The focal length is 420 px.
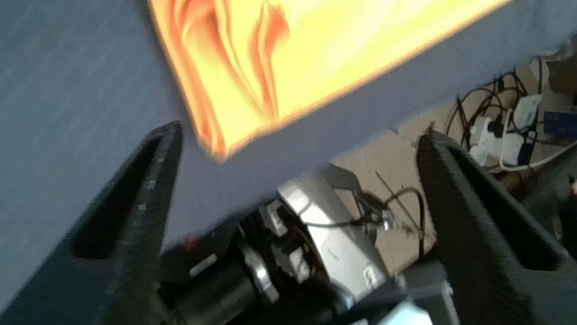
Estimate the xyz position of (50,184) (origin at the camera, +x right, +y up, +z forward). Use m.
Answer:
(-0.102, -0.009, 0.173)

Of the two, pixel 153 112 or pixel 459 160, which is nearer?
pixel 459 160

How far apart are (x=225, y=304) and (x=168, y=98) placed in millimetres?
512

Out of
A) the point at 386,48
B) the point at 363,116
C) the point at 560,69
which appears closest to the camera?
the point at 386,48

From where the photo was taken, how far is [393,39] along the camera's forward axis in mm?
241

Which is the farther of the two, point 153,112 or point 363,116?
point 363,116

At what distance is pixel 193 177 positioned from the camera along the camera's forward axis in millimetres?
216

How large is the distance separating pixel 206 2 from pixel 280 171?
120 mm

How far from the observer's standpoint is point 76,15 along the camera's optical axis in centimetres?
16.2

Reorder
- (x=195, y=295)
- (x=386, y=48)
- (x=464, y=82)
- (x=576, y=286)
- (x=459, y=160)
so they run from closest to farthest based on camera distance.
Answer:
(x=576, y=286)
(x=459, y=160)
(x=386, y=48)
(x=464, y=82)
(x=195, y=295)

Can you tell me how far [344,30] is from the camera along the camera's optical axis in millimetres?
213

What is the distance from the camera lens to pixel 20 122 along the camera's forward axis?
161mm

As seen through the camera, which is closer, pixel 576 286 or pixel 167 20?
pixel 576 286

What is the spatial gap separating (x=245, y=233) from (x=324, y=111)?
1.462 ft

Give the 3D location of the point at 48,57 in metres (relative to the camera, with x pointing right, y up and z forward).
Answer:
(-0.096, 0.042, 0.160)

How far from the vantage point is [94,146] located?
0.584 ft

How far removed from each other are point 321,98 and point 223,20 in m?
0.07

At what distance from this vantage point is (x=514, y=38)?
0.34 meters

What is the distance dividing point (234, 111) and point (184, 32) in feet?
0.14

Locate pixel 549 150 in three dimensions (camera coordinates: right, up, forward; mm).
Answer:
(731, 36, 1201)

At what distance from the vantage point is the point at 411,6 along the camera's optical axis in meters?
0.24

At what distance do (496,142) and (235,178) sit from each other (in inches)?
40.84

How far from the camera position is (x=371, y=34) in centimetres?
22.5
